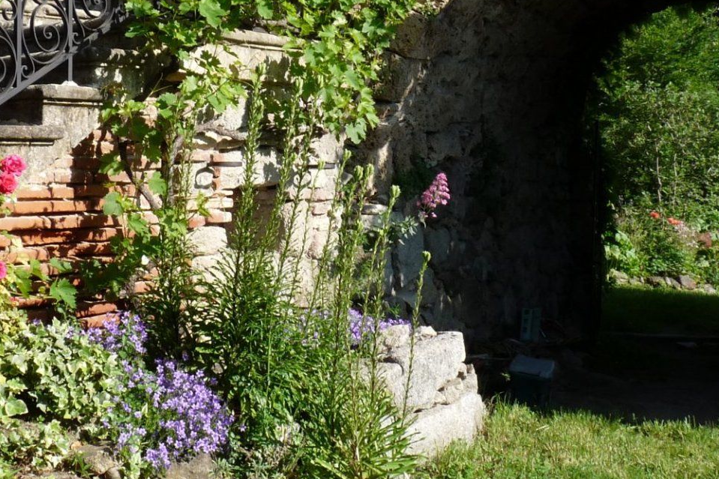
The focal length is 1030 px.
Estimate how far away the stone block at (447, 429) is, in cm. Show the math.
Edges: (410, 441), (485, 411)
Real size: about 36.5 cm
Size in the image = sqrt((485 - 410)^2 + (441 - 411)^2) = 81 px
Depth = focal length * real size / size in the image = 1030 * 36.5 / 81 = 464.1 cm
